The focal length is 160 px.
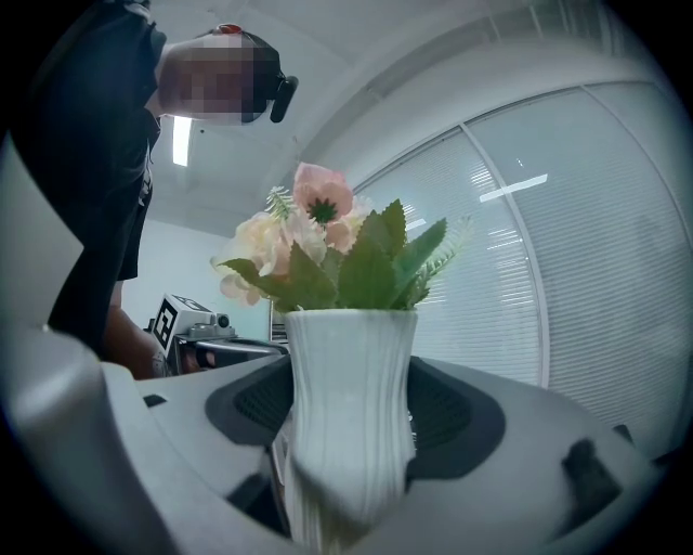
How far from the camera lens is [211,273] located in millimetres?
2131

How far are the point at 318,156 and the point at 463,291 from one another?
2610 millimetres

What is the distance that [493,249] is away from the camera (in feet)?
2.128

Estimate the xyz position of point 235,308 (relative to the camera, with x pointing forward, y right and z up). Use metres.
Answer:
(2.256, -1.758, -0.510)

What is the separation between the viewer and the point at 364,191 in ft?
4.625

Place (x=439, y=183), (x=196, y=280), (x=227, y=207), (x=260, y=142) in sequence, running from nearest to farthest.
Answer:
(x=439, y=183), (x=260, y=142), (x=196, y=280), (x=227, y=207)

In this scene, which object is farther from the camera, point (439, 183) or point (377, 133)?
point (377, 133)

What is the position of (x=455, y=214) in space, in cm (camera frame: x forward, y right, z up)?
(81.4, 62.5, 35.9)

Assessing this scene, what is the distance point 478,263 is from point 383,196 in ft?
2.854

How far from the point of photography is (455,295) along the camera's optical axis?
0.770 meters

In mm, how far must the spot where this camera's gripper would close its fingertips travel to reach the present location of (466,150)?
1333

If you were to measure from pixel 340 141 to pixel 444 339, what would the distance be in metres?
2.470

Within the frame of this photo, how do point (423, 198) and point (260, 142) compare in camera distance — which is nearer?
point (423, 198)

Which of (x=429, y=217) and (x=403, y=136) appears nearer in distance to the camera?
(x=429, y=217)

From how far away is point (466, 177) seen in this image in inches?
30.28

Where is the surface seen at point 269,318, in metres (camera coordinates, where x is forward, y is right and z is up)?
(2.550, -1.314, -0.709)

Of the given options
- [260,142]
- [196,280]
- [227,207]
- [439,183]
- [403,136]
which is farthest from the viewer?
[227,207]

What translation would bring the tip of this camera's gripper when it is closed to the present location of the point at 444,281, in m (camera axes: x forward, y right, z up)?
(0.717, 0.542, 0.024)

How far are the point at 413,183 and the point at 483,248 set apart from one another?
681 millimetres

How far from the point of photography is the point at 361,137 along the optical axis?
1.534 meters

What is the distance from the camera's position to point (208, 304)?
202.3 centimetres

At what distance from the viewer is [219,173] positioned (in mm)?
1999

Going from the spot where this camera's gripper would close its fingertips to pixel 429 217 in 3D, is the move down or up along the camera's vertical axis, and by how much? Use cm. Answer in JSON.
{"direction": "up", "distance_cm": 42.3}

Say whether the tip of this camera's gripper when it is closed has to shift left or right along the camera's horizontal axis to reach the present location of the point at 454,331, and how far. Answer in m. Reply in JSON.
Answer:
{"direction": "right", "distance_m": 0.564}

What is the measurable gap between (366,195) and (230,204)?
2.580 m

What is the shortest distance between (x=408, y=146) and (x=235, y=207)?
2.898 m

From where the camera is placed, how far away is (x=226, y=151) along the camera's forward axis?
5.551ft
